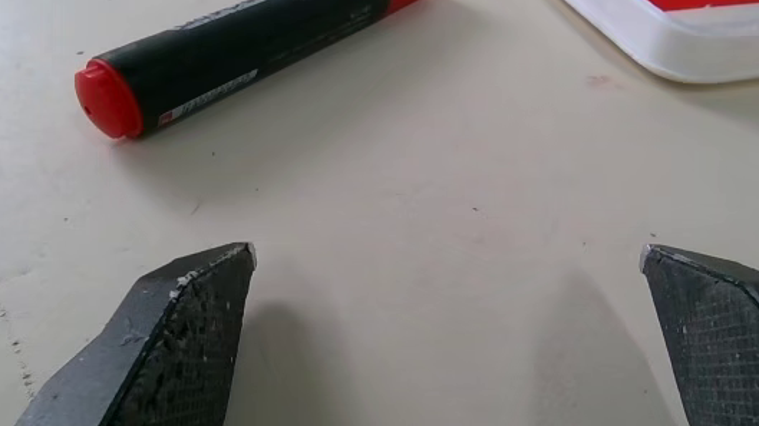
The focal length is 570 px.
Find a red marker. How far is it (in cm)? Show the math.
Pixel: (158, 79)
Edge pixels: (246, 2), (273, 70)
Apparent size = sqrt((273 - 246)^2 + (70 - 2)^2) = 73 px
True size ≈ 1.8 cm
Depth = focal length * true size / apparent size = 570 * 1.8 / 73 = 14.1 cm
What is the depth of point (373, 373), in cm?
9.9
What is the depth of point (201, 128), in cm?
13.7
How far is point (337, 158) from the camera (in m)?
0.134
